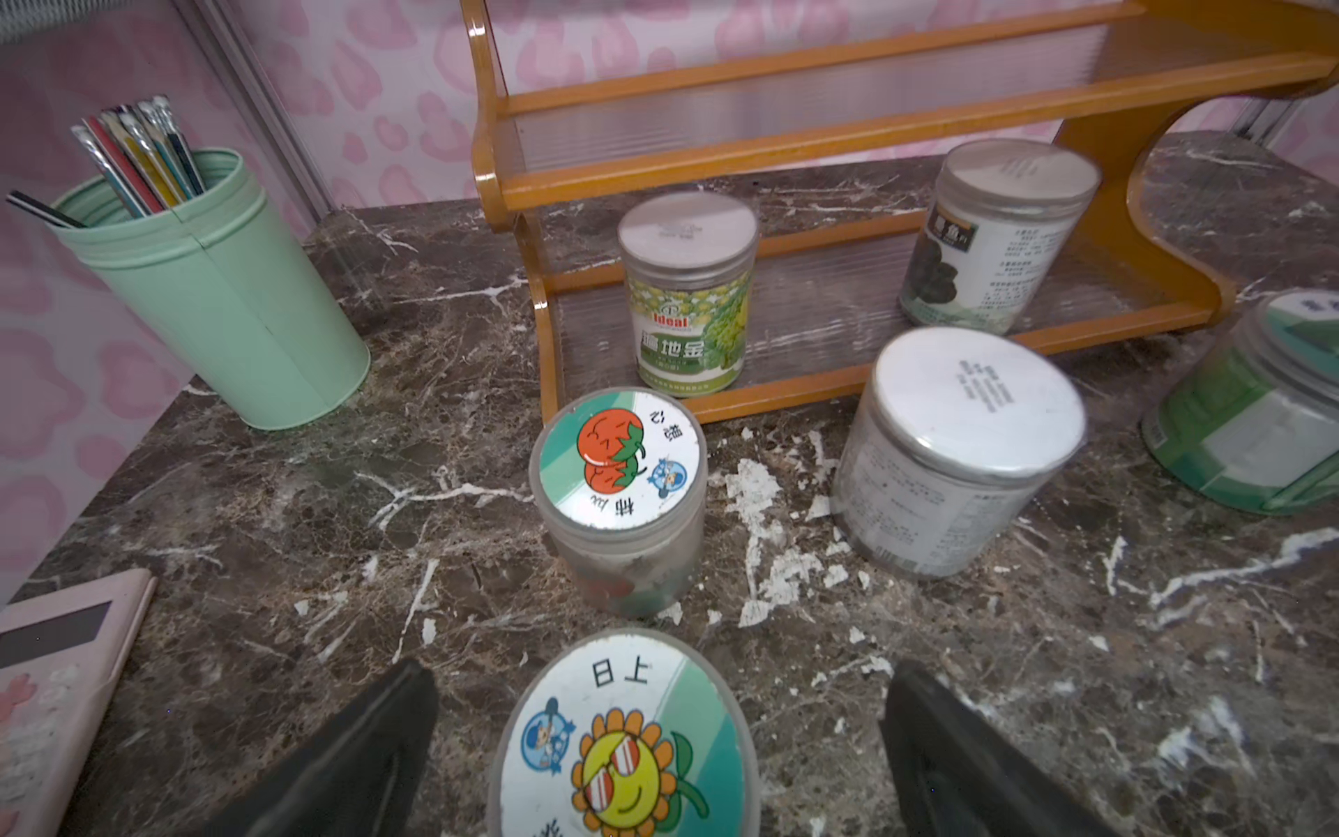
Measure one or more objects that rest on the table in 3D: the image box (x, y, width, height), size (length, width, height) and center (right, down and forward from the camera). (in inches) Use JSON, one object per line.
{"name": "sunflower lid can", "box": [530, 388, 177, 230], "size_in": [3.2, 3.1, 3.4], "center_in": [-0.8, 1.8, 9.6]}

